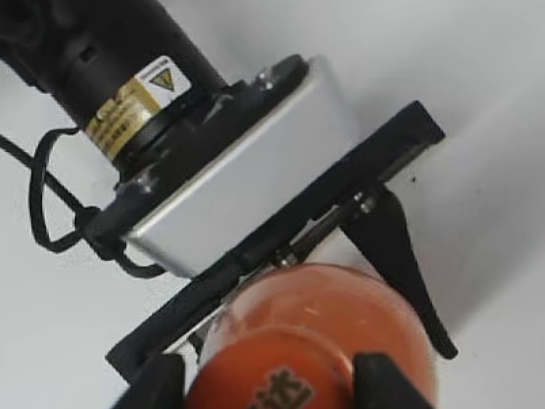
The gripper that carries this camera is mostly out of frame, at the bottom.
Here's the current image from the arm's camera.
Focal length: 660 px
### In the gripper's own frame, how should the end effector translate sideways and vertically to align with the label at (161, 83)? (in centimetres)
Go 4.4 centimetres left and 2.6 centimetres up.

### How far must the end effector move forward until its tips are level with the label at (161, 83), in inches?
Looks like 7.8 inches.

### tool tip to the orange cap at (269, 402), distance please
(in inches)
0.5 inches away.

